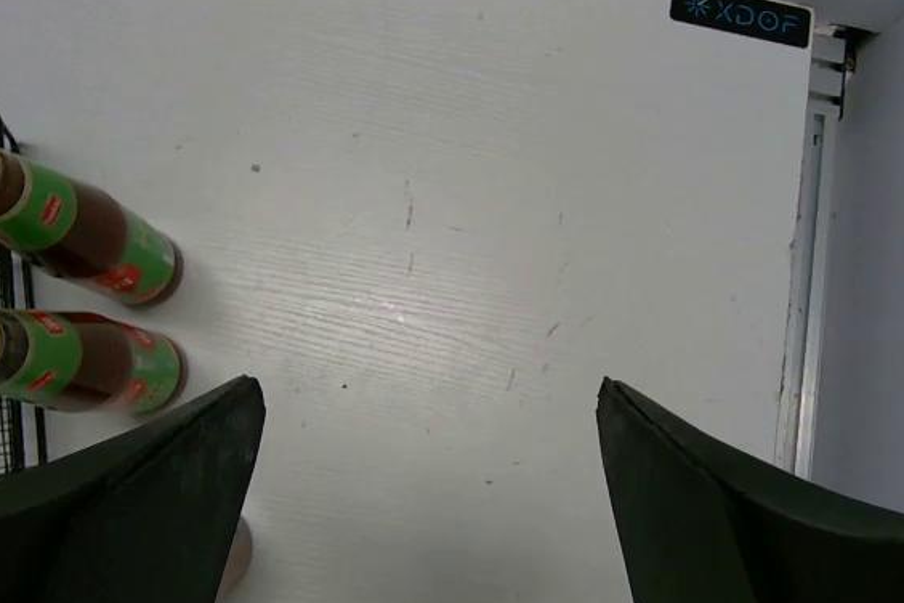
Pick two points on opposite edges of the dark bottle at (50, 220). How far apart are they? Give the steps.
Real span ≈ 4.2 cm
Edge pixels: (32, 260), (70, 181)
Span in the image = √((70 - 32)² + (260 - 181)²) = 88 px
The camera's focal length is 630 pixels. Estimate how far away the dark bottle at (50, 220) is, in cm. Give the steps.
Distance from the camera = focal length · real span / span in the image = 630 · 4.2 / 88 = 30.1 cm
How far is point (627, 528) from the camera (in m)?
0.126
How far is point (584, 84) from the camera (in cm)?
46.3
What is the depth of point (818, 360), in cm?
46.2
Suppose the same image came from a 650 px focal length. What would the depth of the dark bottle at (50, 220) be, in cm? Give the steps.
Distance from the camera = focal length · real span / span in the image = 650 · 4.2 / 88 = 31.0 cm
